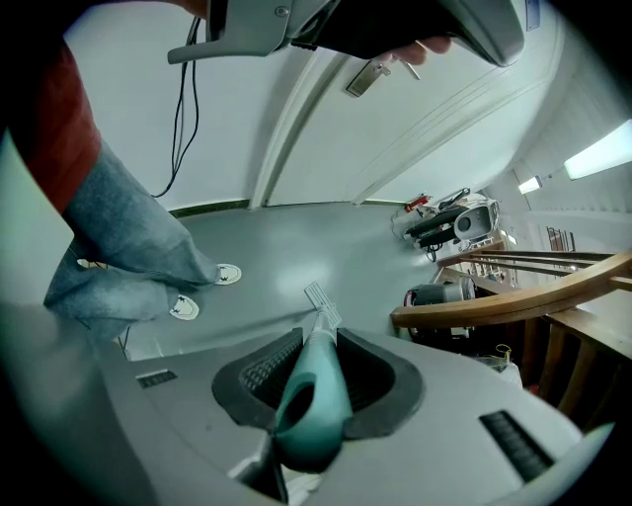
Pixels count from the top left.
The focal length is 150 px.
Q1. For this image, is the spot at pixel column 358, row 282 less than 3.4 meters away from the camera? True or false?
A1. True

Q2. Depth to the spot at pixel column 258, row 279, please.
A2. 100.0 centimeters

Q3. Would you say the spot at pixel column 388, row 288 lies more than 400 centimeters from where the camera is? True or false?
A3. False

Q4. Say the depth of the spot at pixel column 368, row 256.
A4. 166.7 centimeters

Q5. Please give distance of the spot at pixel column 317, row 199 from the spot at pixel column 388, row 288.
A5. 131.8 centimeters

